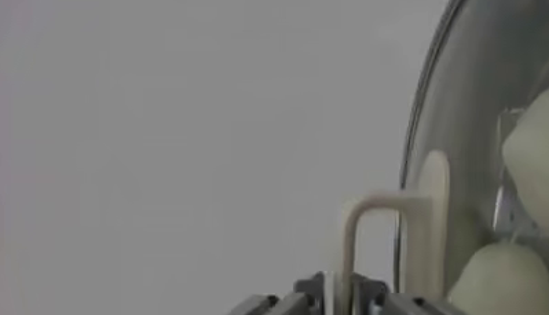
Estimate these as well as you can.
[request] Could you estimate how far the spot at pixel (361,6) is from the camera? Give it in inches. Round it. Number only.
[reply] 20
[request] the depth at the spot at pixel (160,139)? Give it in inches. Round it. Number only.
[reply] 20
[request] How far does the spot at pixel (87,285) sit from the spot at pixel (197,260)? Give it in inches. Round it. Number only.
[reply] 5
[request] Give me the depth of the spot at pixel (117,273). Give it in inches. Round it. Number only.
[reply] 21
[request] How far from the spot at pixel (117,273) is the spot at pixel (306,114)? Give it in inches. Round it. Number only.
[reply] 11
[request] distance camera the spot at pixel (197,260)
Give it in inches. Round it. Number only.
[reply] 20
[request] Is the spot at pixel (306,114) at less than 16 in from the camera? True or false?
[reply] False.
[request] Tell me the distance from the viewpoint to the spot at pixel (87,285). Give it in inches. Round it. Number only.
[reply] 21
